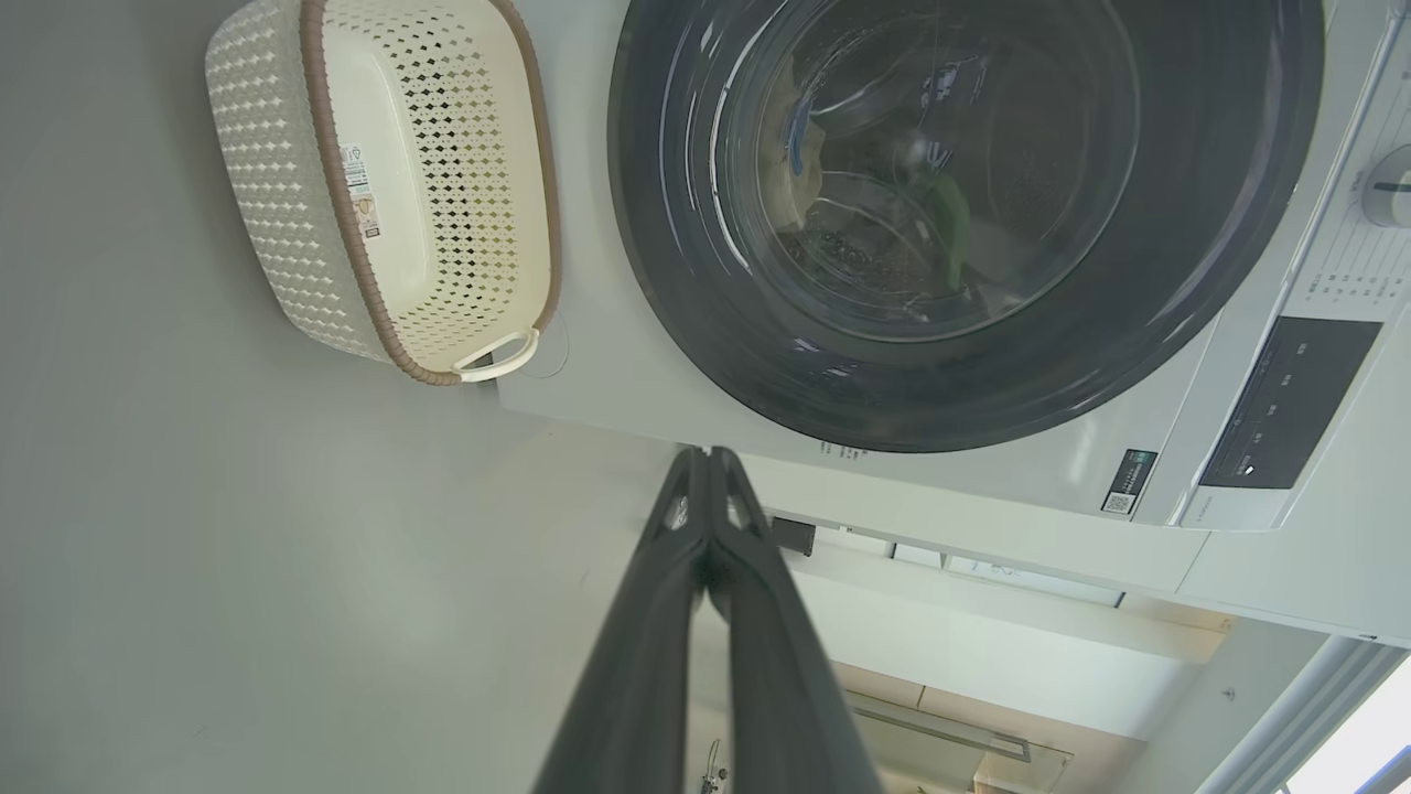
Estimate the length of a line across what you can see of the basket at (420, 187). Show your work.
True size ≈ 23.7 cm
Edge pixels: (237, 200), (552, 178)
Size in the image = √((552 − 237)² + (200 − 178)²) = 316 px
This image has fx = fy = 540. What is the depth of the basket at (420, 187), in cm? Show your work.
Depth = focal length × true size / size in the image = 540 × 23.7 / 316 = 40.5 cm
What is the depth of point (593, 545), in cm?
104.2
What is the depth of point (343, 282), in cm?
31.5
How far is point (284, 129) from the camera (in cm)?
28.5
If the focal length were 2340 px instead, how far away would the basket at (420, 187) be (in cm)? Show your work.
Depth = focal length × true size / size in the image = 2340 × 23.7 / 316 = 175.5 cm
